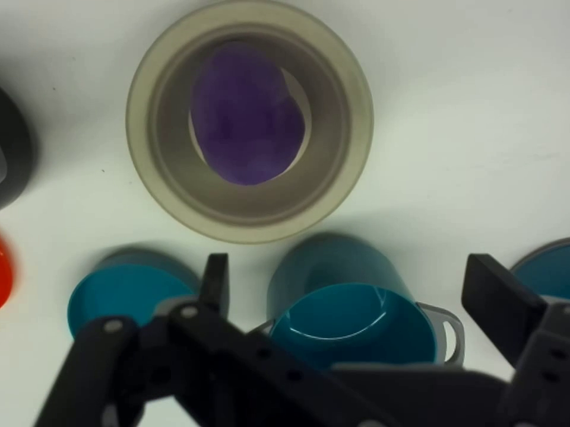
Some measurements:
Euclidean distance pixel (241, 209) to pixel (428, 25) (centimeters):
17
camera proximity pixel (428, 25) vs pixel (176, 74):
pixel (176, 74)
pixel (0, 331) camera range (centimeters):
37
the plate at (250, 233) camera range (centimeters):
27
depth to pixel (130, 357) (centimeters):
10
